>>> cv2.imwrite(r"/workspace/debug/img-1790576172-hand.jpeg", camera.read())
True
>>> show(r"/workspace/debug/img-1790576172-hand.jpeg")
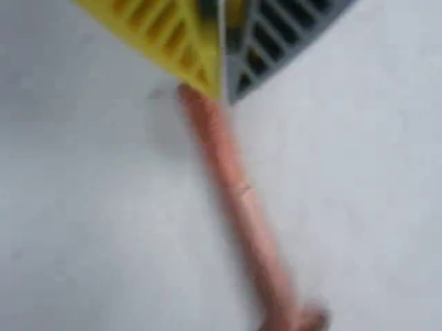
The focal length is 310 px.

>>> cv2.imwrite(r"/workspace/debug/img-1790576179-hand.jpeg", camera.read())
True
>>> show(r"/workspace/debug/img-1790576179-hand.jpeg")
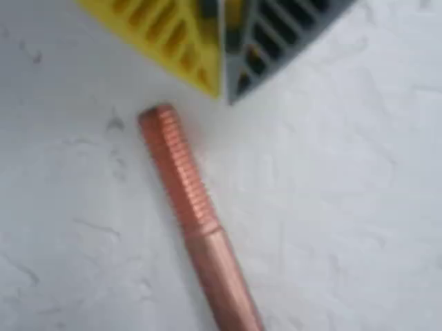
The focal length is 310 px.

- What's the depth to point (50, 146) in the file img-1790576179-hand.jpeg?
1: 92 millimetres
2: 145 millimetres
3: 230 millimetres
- 2
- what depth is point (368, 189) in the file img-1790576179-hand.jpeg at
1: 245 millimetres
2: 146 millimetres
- 2
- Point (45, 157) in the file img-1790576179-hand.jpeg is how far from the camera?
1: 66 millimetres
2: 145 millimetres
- 2
